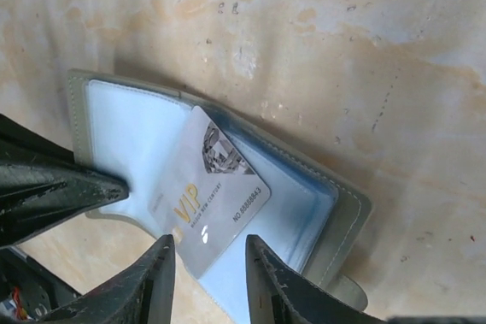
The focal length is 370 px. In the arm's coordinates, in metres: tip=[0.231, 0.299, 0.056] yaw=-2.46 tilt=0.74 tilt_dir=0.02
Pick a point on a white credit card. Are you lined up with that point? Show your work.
White credit card: pixel (211, 195)
Going straight down, the gripper lands at: (242, 217)
Gap right in the picture ≈ -0.020 m
Gap up in the picture ≈ 0.004 m
Picture right, in the arm's axes = (cos(yaw), sin(yaw)) = (cos(-2.46), sin(-2.46)) = (-0.777, -0.630)
Picture up, in the arm's axes = (-sin(yaw), cos(yaw)) = (0.630, -0.777)
Move = gap right × picture right + gap up × picture up = -0.020 × (-0.777, -0.630) + 0.004 × (0.630, -0.777) = (0.018, 0.009) m
Goal = tip + move = (0.231, 0.299) + (0.018, 0.009) = (0.249, 0.308) m
Distance to move = √(0.018² + 0.009²) = 0.02012 m
Lined up (within 0.02 m)? 0.02012 ≥ 0.02, so no
